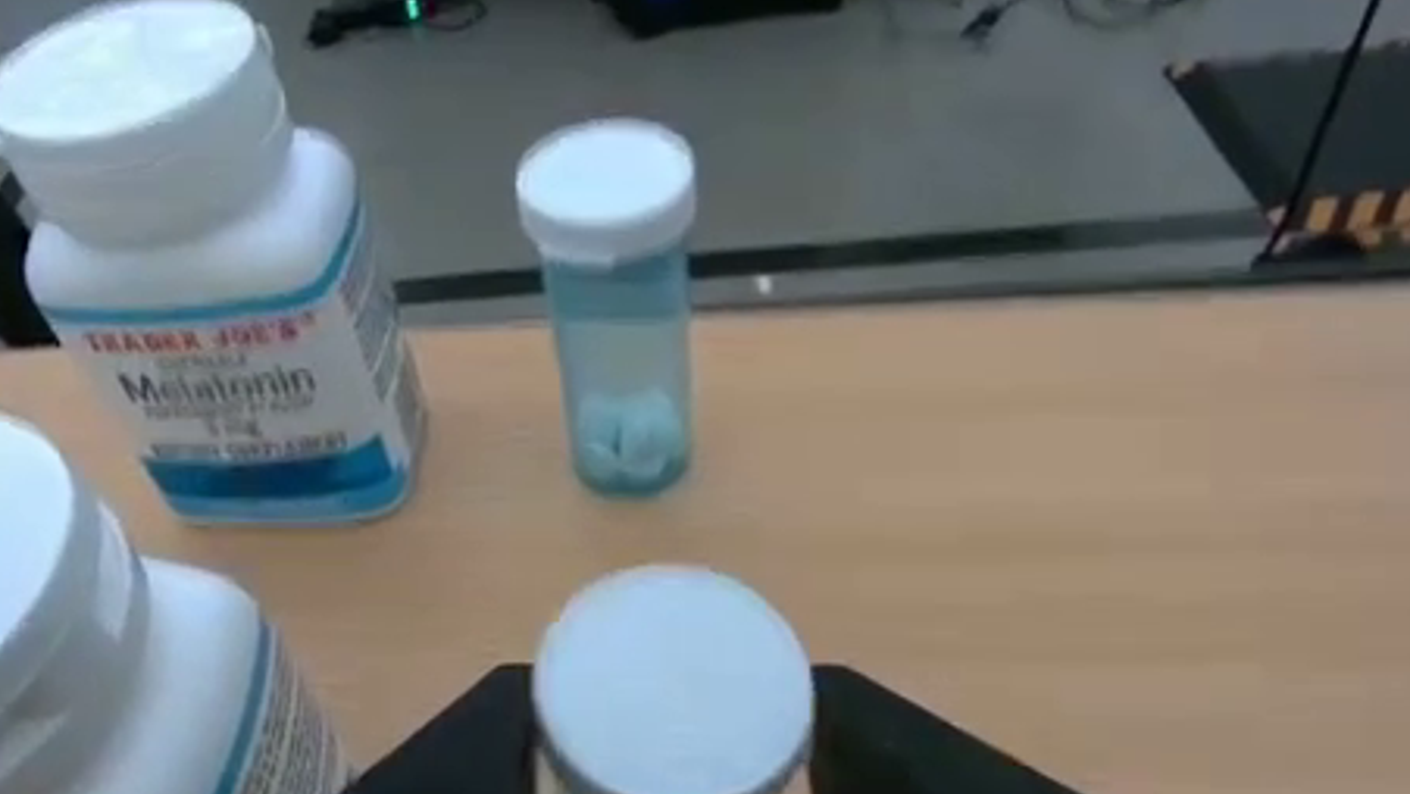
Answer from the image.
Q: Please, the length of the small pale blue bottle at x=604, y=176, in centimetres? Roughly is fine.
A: 6 cm
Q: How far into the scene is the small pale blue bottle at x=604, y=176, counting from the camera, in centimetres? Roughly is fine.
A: 15 cm
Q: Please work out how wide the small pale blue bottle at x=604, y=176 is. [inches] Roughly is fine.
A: 1 in
